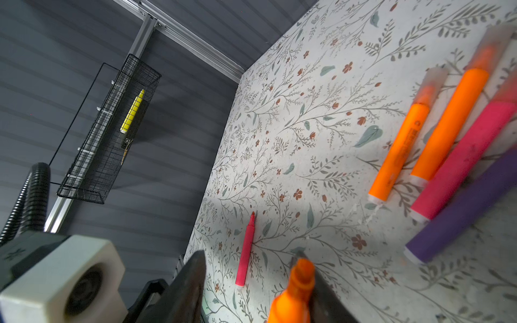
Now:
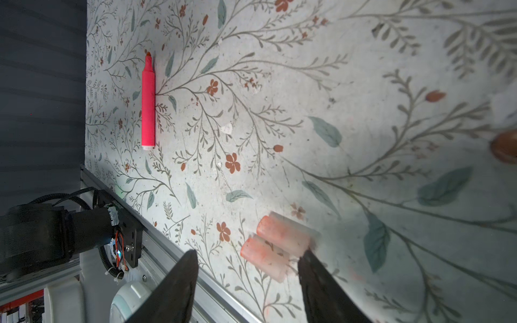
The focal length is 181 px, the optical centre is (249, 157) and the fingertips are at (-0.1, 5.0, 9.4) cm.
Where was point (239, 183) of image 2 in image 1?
out of view
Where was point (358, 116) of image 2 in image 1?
out of view
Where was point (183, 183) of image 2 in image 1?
out of view
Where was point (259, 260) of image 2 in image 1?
out of view
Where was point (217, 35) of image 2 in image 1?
[306, 231]
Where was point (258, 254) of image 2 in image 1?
out of view
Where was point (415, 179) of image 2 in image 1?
out of view
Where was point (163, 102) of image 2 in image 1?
[257, 253]
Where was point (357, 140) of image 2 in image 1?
out of view
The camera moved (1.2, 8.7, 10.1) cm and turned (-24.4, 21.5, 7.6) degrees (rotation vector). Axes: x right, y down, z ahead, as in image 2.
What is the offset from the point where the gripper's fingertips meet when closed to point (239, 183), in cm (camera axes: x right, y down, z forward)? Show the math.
Same point in image 1: out of view, so can't triangulate
Depth by eye ≈ 16.1 cm
Right of the camera = (x - centre x) × depth / focal length = (239 - 249) × 16.1 / 181 = -0.9 cm
Down from the camera = (y - centre y) × depth / focal length = (183 - 157) × 16.1 / 181 = 2.3 cm
Offset = (right, down, depth) - fingertips = (-0.9, 2.3, 16.1) - (-0.1, 5.0, 9.4) = (-0.8, -2.7, 6.7) cm
Would the fingertips close on that exact spot? no
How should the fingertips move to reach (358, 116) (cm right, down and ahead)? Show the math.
Same point in image 1: out of view, so can't triangulate
Depth by eye ≈ 10.6 cm
Right of the camera ≈ 6.4 cm
Down from the camera ≈ -2.2 cm
Offset = (right, down, depth) - fingertips = (6.4, -2.2, 10.6) - (-0.1, 5.0, 9.4) = (6.5, -7.2, 1.2) cm
Would the fingertips close on that exact spot? no
